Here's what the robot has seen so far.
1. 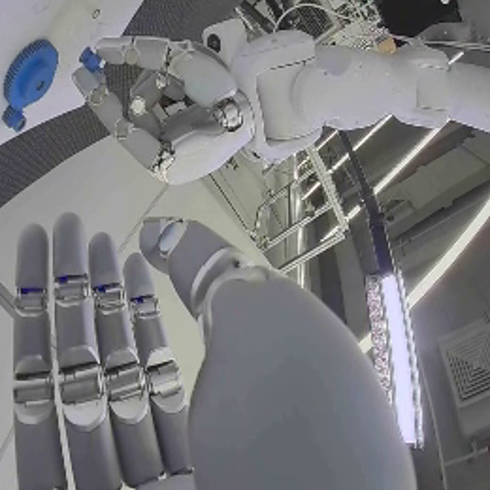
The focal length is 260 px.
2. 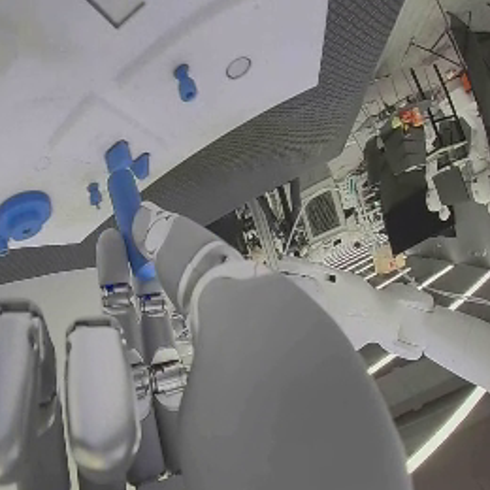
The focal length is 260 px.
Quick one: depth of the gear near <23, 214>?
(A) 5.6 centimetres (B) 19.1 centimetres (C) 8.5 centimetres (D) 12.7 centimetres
B

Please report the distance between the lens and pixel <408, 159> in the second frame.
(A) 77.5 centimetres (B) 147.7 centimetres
B

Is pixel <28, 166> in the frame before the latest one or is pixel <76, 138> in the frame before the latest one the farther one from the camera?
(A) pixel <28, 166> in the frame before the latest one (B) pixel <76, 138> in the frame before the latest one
B

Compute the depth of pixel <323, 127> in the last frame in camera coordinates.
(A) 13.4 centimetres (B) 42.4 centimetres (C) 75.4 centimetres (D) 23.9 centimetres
B

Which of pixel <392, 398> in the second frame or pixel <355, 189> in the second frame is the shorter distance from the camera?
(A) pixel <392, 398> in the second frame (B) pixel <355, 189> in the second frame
A

